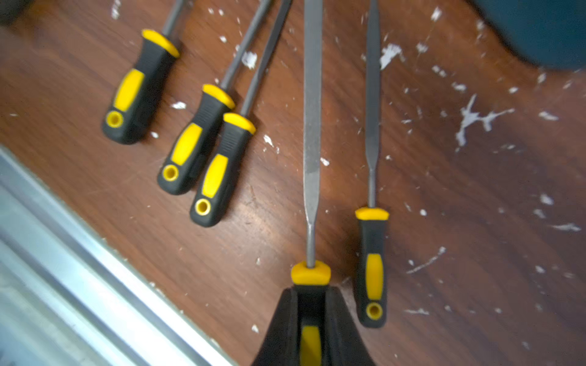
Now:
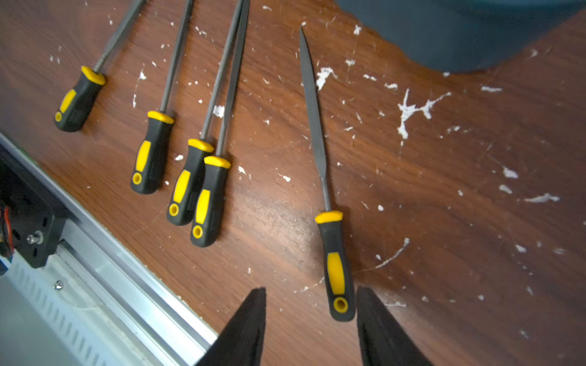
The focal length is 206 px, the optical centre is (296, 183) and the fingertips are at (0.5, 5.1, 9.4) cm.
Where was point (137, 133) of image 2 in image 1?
[114, 56]
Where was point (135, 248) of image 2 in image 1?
[89, 214]
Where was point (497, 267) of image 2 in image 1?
[517, 284]
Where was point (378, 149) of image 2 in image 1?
[433, 150]
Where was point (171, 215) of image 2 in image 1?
[165, 180]
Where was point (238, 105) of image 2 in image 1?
[277, 59]
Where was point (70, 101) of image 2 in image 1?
out of view
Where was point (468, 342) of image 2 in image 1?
[478, 351]
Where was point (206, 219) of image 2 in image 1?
[217, 192]
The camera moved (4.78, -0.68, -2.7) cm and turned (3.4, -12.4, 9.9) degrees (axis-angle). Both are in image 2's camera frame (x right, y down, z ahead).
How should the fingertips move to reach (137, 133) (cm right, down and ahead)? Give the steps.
Same point in image 1: (114, 56)
Lens distortion: small
Without the rotation = (114, 56) rotated by (-3.4, 12.4, -9.9) degrees = (171, 113)
Parallax in x = 171 − 137 = 34 px
Pixels from centre = 171 − 296 = -125 px
Depth = (focal length × move right − pixels from centre × move ahead) ÷ parallax = (206 × 4.78 − (-125) × (-2.7)) ÷ 34 = (984.68 − 337.5) ÷ 34 = 647.18 ÷ 34 = 19.0 cm
Right of the camera ≈ -14.7 cm
Down from the camera ≈ -4.3 cm
Offset = (right, down, depth) − fingertips = (-14.7, -4.3, 19.0) − (0.5, 5.1, 9.4) = (-15.2, -9.4, 9.6) cm
Is that point where the fingertips would close? no
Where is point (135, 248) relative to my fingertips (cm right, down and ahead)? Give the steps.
Same point in image 1: (89, 214)
Lens distortion: small
Without the rotation = (89, 214) rotated by (-3.4, 12.4, -9.9) degrees = (169, 247)
Parallax in x = 169 − 135 = 34 px
Pixels from centre = 169 − 296 = -127 px
Depth = (focal length × move right − pixels from centre × move ahead) ÷ parallax = (206 × 4.78 − (-127) × (-2.7)) ÷ 34 = (984.68 − 342.9) ÷ 34 = 641.78 ÷ 34 = 18.9 cm
Right of the camera ≈ -14.8 cm
Down from the camera ≈ 5.6 cm
Offset = (right, down, depth) − fingertips = (-14.8, 5.6, 18.9) − (0.5, 5.1, 9.4) = (-15.3, 0.5, 9.5) cm
Is that point where the fingertips would close? no
